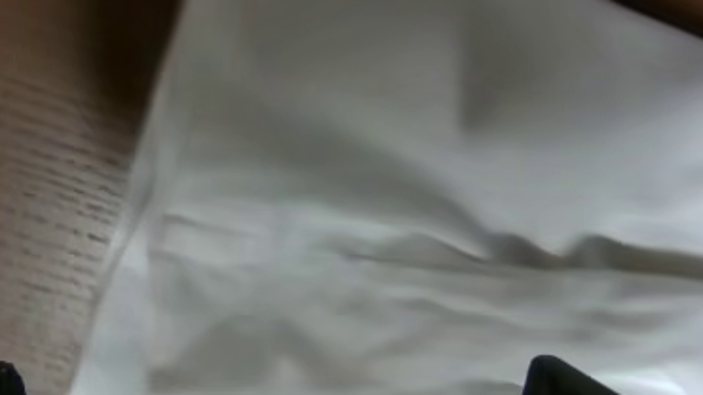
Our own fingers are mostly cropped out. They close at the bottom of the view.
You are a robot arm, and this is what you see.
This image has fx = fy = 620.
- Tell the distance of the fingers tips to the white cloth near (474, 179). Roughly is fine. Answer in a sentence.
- The gap is 9 centimetres.
